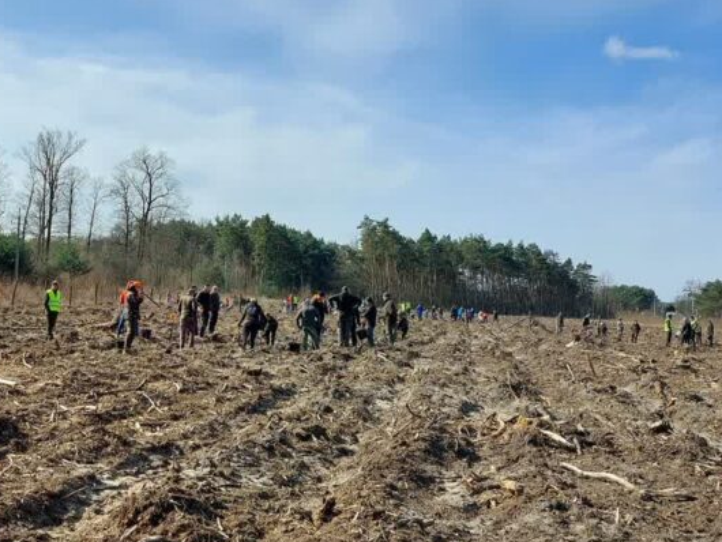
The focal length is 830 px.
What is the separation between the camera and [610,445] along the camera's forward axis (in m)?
13.3

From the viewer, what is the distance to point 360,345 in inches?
1085

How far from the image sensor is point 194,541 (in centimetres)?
704

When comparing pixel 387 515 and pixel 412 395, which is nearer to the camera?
pixel 387 515

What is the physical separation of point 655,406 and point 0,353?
46.9 feet

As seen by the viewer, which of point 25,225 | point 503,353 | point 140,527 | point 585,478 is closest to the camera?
point 140,527

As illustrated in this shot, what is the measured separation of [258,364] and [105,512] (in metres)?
12.0

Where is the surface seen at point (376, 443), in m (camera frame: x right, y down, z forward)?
(0.19, 2.52, 12.30)

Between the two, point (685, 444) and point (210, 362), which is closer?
point (685, 444)

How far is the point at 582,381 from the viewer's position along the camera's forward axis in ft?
74.3

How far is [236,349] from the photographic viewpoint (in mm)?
23202

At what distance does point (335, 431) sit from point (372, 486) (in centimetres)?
373

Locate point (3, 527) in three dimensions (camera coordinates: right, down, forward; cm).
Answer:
(-317, 229, 702)

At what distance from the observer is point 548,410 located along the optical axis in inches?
656

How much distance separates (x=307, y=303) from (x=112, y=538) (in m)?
17.1

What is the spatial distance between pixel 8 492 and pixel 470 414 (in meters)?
9.50

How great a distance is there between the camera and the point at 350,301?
25594 mm

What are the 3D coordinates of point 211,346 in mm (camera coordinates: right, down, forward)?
(-4272, 2160, 23178)

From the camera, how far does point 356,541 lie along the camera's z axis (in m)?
7.30

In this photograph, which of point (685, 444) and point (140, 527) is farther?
point (685, 444)

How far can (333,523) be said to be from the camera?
799 centimetres

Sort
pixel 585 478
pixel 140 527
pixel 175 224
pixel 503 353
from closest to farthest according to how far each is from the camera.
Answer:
pixel 140 527
pixel 585 478
pixel 503 353
pixel 175 224

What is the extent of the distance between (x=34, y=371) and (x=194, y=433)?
17.2 feet
